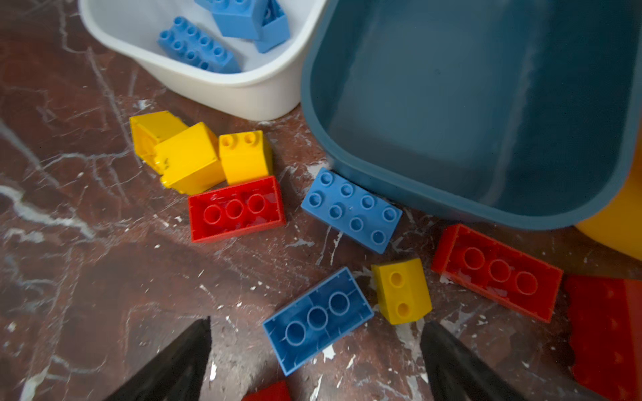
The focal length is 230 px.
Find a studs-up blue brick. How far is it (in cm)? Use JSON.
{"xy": [350, 209], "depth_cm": 15.7}
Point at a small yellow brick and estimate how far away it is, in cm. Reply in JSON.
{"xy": [403, 291], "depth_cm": 13.6}
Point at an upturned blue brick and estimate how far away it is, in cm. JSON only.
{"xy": [318, 321], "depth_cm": 14.5}
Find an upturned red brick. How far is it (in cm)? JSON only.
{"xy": [236, 208], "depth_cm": 16.5}
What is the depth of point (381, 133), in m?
0.18
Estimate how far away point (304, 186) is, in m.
0.18
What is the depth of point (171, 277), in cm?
17.5
